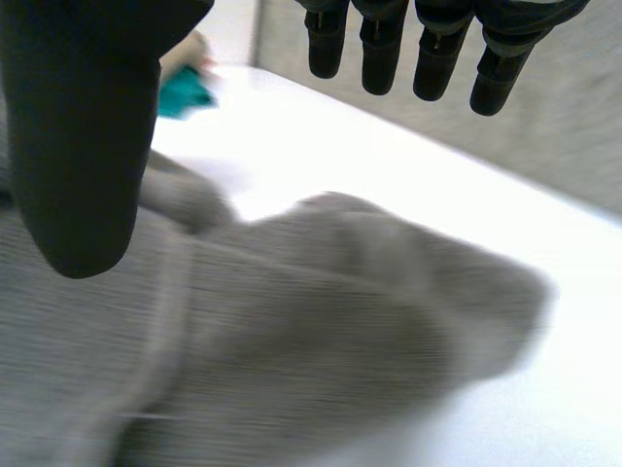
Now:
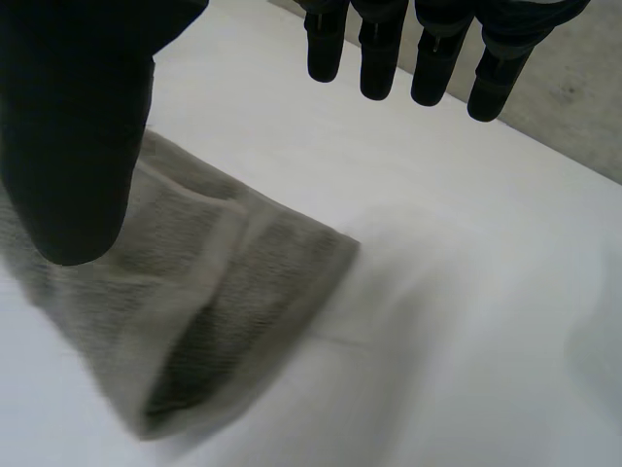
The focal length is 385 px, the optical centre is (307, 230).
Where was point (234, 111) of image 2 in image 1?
[303, 201]
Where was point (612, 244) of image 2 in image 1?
out of view
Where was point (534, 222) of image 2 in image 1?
out of view
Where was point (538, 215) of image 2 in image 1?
out of view
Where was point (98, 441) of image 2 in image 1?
out of view
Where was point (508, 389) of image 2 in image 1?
out of view
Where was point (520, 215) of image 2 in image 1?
out of view
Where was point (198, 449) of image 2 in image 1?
out of view
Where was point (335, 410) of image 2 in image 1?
out of view
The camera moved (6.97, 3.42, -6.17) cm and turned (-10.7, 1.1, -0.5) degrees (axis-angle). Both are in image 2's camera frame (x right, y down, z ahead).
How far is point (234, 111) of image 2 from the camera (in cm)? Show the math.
In image 1: (303, 201)
Lens distortion: small
Without the rotation = (303, 201) rotated by (10.7, -1.1, 0.5) degrees = (296, 127)
Shift in x = 296 - 234 = 62 px
Pixels from centre = 296 - 307 = -11 px
Depth = (focal length · move right - pixels from centre · move ahead) / shift = (385 · 6.97 - (-11) · (-6.17)) / 62 = (2683.45 - 67.87) / 62 = 2615.58 / 62 = 42.2 cm
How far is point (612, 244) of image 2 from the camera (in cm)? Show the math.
In image 1: out of view, so can't triangulate
Depth by eye ≈ 38.5 cm
